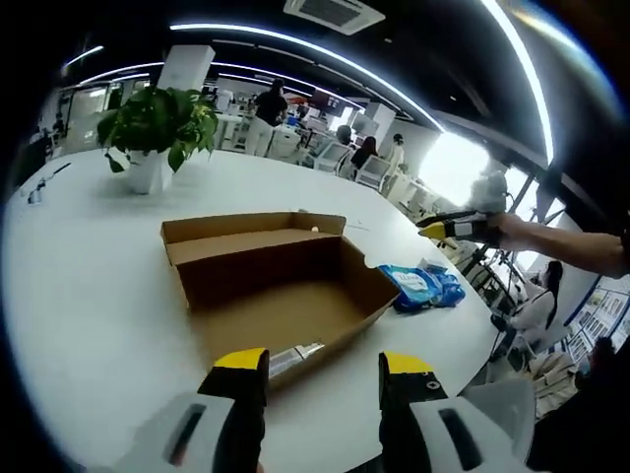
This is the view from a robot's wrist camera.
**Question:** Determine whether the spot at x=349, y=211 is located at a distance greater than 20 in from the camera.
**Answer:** yes

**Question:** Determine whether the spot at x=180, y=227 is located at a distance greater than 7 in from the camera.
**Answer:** yes

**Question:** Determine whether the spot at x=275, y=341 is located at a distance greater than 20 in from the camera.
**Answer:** no

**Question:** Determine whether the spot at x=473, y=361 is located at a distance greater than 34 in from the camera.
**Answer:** no

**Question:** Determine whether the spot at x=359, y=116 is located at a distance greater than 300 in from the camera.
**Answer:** no

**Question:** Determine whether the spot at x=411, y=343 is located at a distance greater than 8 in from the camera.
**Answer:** yes

